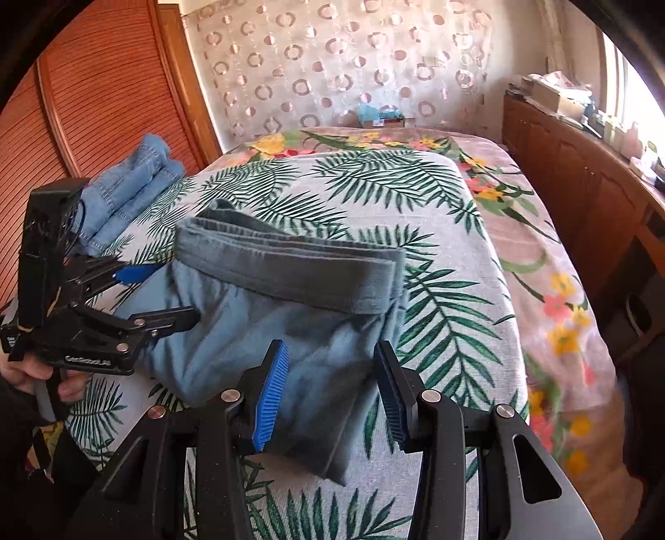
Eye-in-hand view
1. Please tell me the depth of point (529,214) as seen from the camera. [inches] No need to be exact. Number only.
23
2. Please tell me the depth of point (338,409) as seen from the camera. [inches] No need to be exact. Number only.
4
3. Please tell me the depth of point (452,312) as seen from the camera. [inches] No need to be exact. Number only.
6
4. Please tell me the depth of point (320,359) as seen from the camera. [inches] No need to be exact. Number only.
5
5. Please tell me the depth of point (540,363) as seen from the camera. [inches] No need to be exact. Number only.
13
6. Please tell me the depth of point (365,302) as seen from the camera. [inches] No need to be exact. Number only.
5
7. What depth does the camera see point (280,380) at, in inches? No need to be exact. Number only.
4
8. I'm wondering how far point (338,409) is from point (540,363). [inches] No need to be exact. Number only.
18
